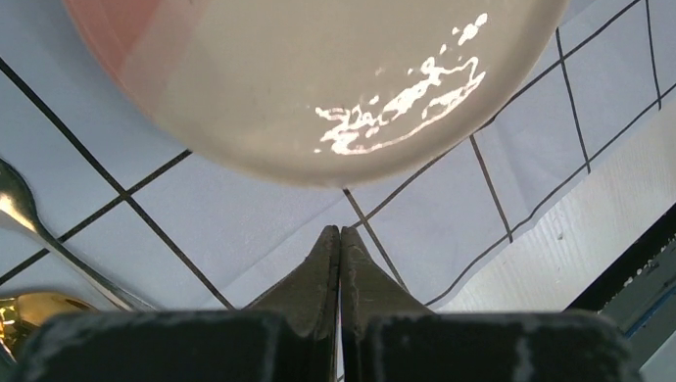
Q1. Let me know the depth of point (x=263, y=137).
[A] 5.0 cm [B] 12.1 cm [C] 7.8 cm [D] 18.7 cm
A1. D

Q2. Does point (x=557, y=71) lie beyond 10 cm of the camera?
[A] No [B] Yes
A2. B

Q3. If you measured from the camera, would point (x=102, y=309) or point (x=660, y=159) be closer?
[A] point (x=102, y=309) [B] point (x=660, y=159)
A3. A

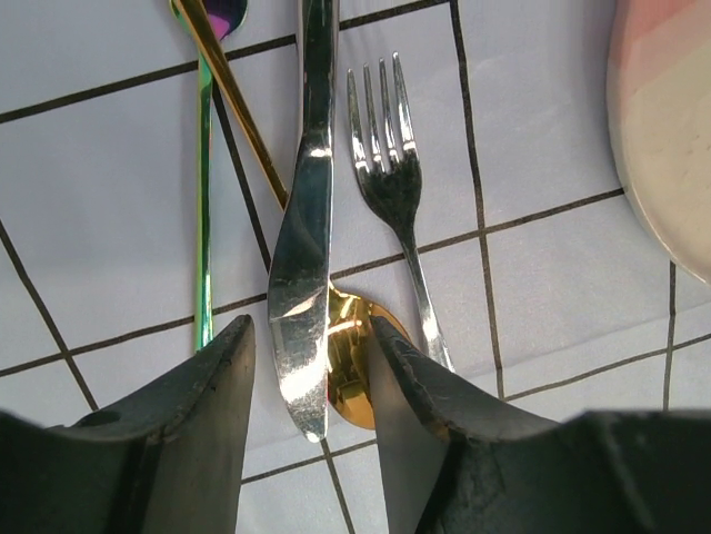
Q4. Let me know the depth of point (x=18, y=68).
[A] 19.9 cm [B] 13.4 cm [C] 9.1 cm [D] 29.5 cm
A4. B

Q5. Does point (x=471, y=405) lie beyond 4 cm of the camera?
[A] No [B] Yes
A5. B

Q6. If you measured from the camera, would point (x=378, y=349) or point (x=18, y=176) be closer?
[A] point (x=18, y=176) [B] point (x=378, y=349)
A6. B

